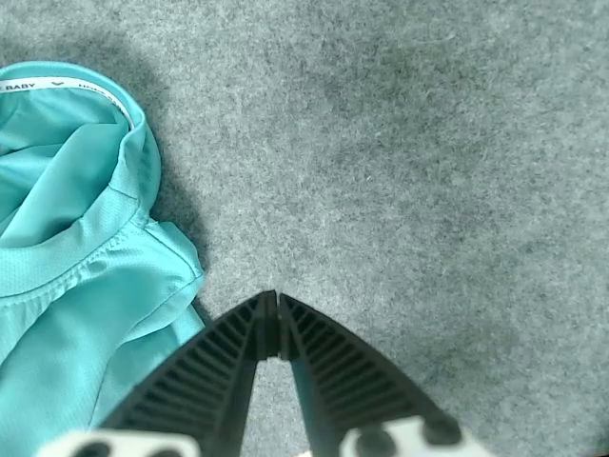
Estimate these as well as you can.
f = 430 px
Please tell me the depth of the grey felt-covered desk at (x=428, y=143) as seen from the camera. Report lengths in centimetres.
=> 23.1
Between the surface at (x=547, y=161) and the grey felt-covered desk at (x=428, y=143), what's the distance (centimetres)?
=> 6.3
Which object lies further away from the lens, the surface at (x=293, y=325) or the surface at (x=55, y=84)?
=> surface at (x=55, y=84)
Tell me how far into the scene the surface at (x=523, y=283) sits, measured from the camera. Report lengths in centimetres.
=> 23.8
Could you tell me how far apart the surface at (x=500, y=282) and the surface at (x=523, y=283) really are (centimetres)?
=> 1.3
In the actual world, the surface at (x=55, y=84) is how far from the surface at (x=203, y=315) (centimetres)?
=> 14.2
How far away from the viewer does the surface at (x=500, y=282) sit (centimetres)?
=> 23.9
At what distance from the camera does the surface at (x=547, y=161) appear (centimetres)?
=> 22.8
